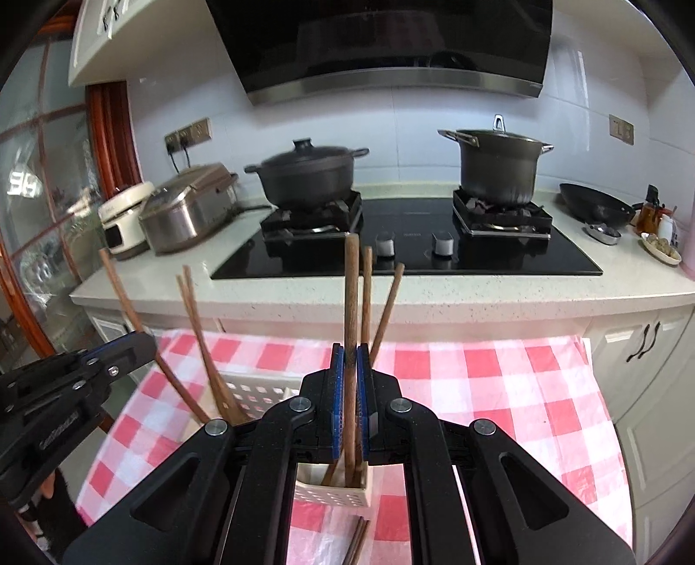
The distance between the lens and the perforated holder near <335, 489> is 16 cm.
Measured from the camera, the farther of the point at <550, 365> and the point at <340, 143> is the point at <340, 143>.
In camera coordinates, the point at <251, 293> has a depth of 44 cm.
In the comparison between the point at <261, 148> and the point at <269, 502>, the closer to the camera is the point at <269, 502>.
As far as I can tell, the point at <424, 304> is 36 cm from the camera.
The vector from the point at <269, 502> to the perforated holder near <335, 489> has a length of 16 cm.
The photo places the point at <542, 320> at a depth of 36 cm.
The actual distance between the point at <251, 293> and the point at <261, 148> is close to 66 cm.
